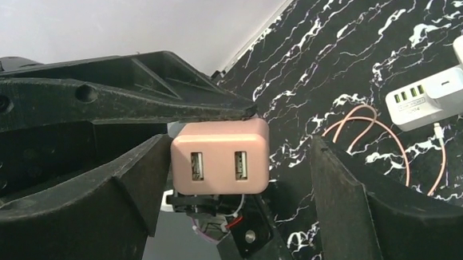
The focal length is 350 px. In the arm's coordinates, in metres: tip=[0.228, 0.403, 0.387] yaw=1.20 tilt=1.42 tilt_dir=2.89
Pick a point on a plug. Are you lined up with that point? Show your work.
Plug: pixel (219, 148)
Where the gripper would land if lowered straight down: (237, 143)
Offset right in the picture ~ -0.001 m
Offset up in the picture ~ -0.006 m
Picture right, in the arm's axes = (cos(yaw), sin(yaw)) = (cos(1.20), sin(1.20)) = (0.362, 0.932)
Picture up, in the arm's axes = (-sin(yaw), cos(yaw)) = (-0.932, 0.362)
Move = offset right * picture right + offset up * picture up = -0.001 * (0.362, 0.932) + (-0.006) * (-0.932, 0.362) = (0.005, -0.003) m
Target = tip + move = (0.228, 0.403) + (0.005, -0.003) = (0.233, 0.400) m
Distance to move = sqrt(0.005**2 + (-0.003)**2) = 0.006 m
Lined up (within 0.02 m)? 0.006 < 0.02, so yes
